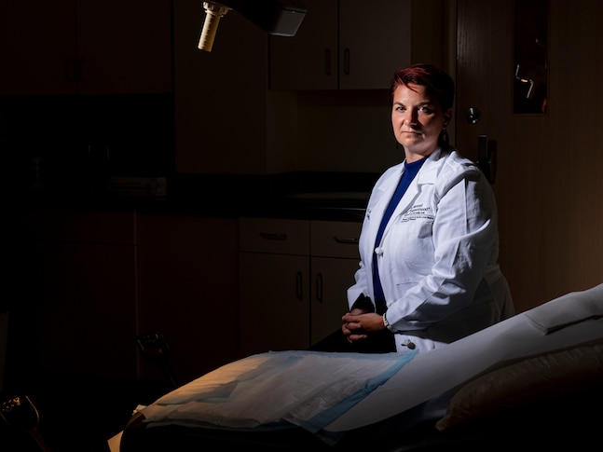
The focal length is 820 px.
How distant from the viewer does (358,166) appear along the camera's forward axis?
375 centimetres

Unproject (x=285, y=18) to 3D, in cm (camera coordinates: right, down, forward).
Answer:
(-2, -27, 105)

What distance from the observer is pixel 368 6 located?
3309 millimetres

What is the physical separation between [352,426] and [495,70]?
8.62ft

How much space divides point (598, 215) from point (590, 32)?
74cm

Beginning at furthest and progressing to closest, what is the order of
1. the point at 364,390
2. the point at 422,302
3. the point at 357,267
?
the point at 357,267, the point at 422,302, the point at 364,390

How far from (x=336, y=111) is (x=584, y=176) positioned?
3.73 feet

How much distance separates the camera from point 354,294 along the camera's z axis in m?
2.24

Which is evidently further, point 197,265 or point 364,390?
point 197,265

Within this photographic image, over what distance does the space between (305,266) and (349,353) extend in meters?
1.86

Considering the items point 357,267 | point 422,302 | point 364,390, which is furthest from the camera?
point 357,267

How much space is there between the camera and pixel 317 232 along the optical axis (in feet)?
10.5

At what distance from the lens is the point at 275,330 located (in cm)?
334

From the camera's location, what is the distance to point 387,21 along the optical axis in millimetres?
3283

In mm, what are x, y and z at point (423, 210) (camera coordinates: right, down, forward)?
(305, -40, 2037)

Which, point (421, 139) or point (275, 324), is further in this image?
point (275, 324)

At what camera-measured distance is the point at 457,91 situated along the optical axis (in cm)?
350

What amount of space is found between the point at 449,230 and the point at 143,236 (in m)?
1.90

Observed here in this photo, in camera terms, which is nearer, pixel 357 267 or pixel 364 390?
pixel 364 390

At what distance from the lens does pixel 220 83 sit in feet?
11.7

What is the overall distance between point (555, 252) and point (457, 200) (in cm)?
158

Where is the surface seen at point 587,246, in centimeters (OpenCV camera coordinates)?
(117, 8, 334)

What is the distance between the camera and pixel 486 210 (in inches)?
77.2
